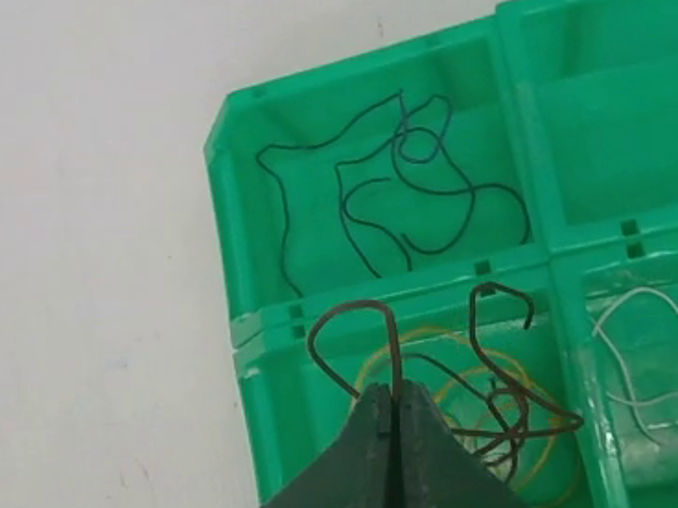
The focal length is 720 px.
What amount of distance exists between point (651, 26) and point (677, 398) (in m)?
0.184

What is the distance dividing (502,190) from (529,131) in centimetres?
8.3

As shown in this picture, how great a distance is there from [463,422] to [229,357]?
0.472ft

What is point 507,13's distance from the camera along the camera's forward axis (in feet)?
1.074

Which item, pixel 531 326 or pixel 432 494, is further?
pixel 531 326

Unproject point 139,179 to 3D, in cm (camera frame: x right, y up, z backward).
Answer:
(-12.5, 4.6, -47.2)

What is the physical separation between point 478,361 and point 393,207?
101mm

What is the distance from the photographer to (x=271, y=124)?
38.8 cm

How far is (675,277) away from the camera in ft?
1.086

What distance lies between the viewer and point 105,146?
484 mm

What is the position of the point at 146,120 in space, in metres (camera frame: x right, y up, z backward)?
(-0.122, 0.084, -0.479)

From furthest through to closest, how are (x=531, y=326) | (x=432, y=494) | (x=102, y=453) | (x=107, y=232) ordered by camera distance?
(x=107, y=232) → (x=102, y=453) → (x=531, y=326) → (x=432, y=494)

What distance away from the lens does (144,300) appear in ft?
1.488

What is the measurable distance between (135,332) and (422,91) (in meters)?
0.227

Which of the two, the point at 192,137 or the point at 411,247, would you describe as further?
the point at 192,137

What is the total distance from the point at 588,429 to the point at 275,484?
0.530ft

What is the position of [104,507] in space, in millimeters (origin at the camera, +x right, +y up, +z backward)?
(-141, -153, -435)

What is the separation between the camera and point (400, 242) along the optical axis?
0.407 meters

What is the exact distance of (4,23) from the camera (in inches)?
20.94

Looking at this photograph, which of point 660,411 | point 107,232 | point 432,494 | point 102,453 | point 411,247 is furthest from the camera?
point 107,232

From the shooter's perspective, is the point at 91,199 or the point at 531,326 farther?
the point at 91,199

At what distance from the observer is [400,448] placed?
105 millimetres

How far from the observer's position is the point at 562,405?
35.6cm
